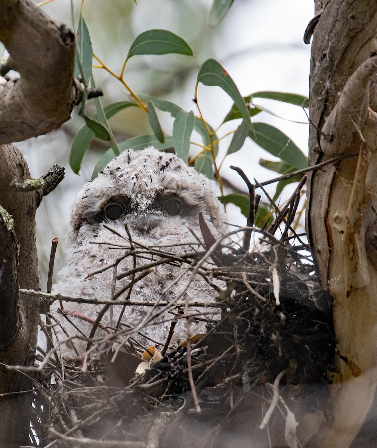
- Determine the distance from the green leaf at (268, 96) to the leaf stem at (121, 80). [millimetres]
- Roughly 110 mm
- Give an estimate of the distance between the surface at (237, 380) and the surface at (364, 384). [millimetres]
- Roughly 66 mm
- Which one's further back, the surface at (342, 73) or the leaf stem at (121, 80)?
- The leaf stem at (121, 80)
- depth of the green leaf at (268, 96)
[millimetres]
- Roughly 591 mm
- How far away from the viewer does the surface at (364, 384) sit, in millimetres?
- Roughly 411 mm
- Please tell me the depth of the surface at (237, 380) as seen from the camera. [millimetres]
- Roughly 426 mm
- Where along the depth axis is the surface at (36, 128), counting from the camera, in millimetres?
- Roughly 376 mm
